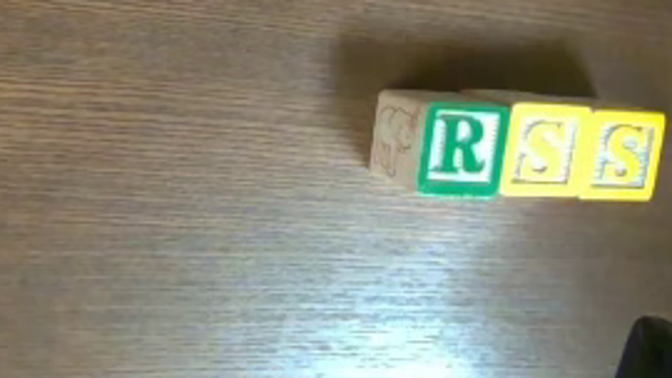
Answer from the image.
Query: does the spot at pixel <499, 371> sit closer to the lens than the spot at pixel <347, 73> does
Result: No
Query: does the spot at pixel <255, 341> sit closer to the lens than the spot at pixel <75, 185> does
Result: No
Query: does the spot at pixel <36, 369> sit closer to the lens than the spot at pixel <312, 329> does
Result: Yes
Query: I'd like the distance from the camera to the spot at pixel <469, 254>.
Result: 12.5 inches
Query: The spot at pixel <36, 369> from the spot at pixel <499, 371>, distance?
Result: 6.9 inches
